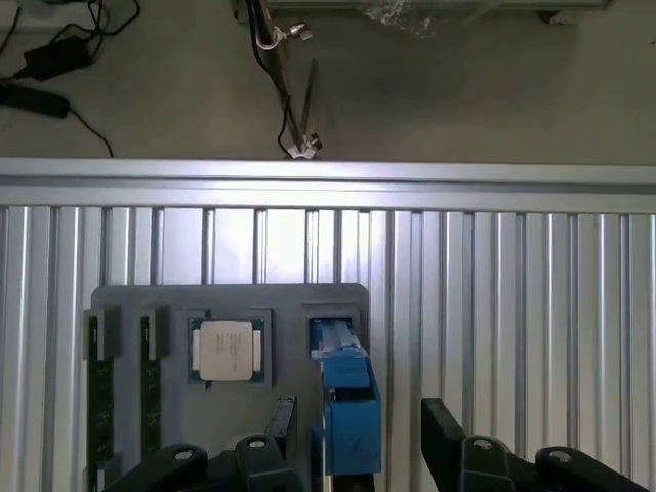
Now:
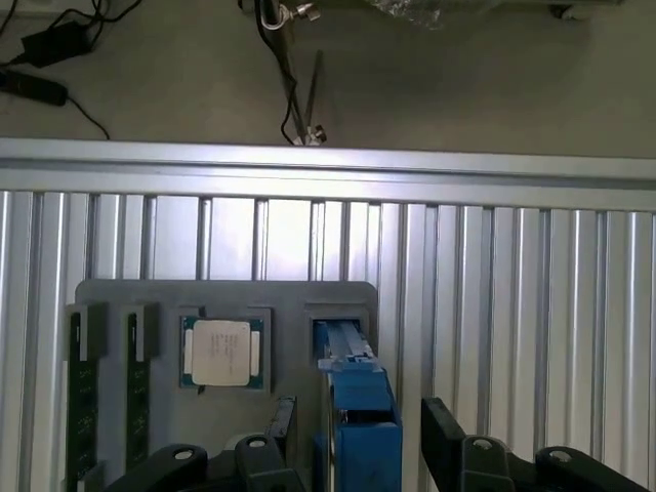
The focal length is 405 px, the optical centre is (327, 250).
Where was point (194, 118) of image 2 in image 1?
[192, 127]
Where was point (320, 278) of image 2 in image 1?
[315, 280]
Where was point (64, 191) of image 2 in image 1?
[78, 205]
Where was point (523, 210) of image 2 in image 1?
[500, 215]
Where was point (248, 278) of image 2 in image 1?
[249, 282]
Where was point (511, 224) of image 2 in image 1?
[490, 228]
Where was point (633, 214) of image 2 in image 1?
[602, 216]
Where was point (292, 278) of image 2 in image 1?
[290, 281]
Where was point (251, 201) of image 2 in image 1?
[251, 211]
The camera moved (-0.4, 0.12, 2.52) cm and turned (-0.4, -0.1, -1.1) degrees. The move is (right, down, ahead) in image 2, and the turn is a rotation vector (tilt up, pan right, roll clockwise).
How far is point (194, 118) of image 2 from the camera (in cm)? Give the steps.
Match in image 1: (192, 127)
Lens distortion: small
Corrected for the turn = (192, 127) rotated by (0.4, 0.1, 1.1) degrees = (195, 121)
Parallax in y = 121 - 118 = 3 px, too small to triangulate
Estimated depth ≈ 114.1 cm
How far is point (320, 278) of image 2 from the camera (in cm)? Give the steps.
Match in image 1: (315, 280)
Lens distortion: small
Corrected for the turn = (315, 280) rotated by (0.4, 0.1, 1.1) degrees = (315, 277)
Parallax in x = 315 - 320 = -5 px, too small to triangulate
Estimated depth ≈ 28.1 cm
